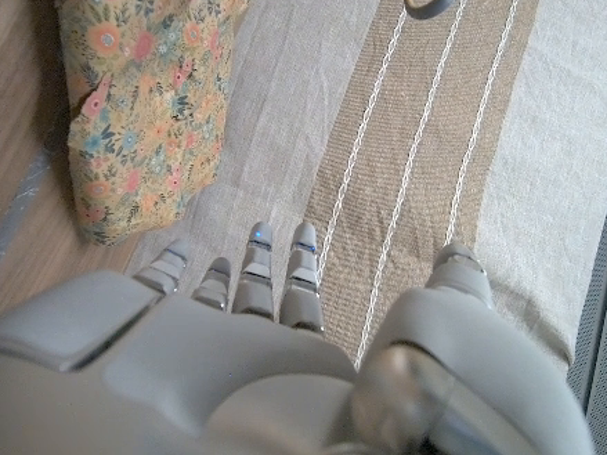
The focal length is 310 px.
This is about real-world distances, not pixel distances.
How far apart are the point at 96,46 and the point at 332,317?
457mm

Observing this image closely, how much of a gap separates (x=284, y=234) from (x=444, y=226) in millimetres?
305

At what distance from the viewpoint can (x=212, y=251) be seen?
0.52 m

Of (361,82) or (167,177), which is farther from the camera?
(361,82)

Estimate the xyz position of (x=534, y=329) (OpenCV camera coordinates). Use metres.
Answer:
(0.446, 0.183, 0.584)

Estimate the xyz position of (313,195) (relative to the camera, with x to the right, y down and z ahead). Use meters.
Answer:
(0.018, -0.052, 0.561)

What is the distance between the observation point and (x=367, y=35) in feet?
2.04

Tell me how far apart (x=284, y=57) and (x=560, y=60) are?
0.60m

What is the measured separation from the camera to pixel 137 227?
14.14 inches

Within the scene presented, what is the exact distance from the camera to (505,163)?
0.62 m

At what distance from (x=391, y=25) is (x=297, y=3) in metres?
0.19

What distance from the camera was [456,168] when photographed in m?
0.61

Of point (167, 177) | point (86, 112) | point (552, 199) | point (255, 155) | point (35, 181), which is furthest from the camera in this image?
point (552, 199)

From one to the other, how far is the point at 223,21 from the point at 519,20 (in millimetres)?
667

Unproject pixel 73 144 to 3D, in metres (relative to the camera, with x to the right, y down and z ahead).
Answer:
(-0.179, -0.059, 0.243)

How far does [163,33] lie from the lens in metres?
0.28

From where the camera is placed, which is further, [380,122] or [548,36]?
[548,36]

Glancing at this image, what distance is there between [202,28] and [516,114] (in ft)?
2.07

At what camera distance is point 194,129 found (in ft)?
1.35

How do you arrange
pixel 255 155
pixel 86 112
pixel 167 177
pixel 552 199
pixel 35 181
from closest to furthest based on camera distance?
pixel 86 112
pixel 35 181
pixel 167 177
pixel 255 155
pixel 552 199

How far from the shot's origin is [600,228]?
63.4cm

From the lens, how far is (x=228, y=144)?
554 mm

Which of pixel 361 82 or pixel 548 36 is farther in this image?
pixel 548 36
